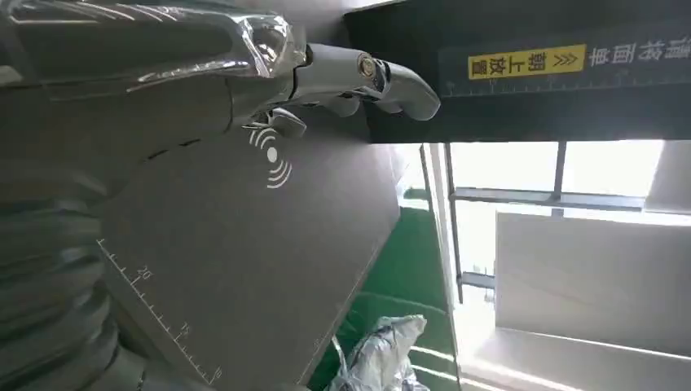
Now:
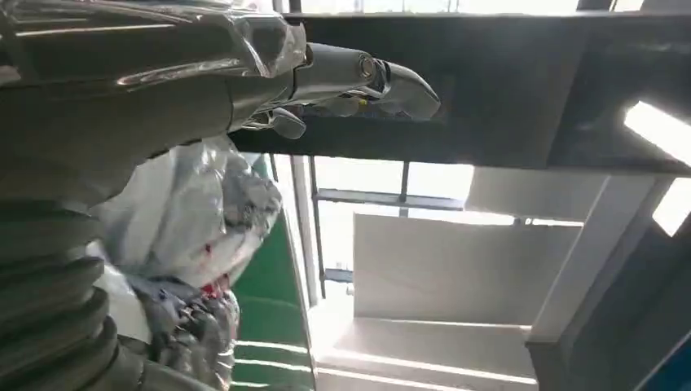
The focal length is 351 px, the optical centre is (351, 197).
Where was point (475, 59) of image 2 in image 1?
out of view
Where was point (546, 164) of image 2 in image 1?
out of view
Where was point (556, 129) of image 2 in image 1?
out of view
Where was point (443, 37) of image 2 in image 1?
out of view
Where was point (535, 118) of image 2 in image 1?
out of view
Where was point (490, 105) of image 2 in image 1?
out of view
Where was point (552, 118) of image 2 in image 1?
out of view
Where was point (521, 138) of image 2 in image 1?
out of view
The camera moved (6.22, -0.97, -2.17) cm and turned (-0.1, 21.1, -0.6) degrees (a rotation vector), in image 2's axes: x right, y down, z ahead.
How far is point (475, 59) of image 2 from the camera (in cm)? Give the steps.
In image 1: out of view, so can't triangulate
Depth by eye ≈ 31.8 cm
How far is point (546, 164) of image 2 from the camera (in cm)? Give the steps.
In image 1: out of view, so can't triangulate
Depth by eye ≈ 36.1 cm
